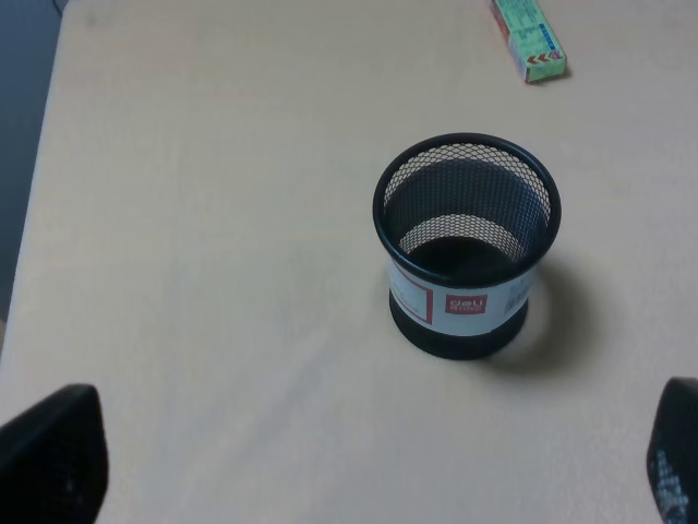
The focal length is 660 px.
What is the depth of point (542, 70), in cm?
48.2
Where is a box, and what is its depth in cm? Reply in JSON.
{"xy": [537, 51], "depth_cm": 48.5}
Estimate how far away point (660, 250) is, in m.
0.404
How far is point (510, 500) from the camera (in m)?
0.338
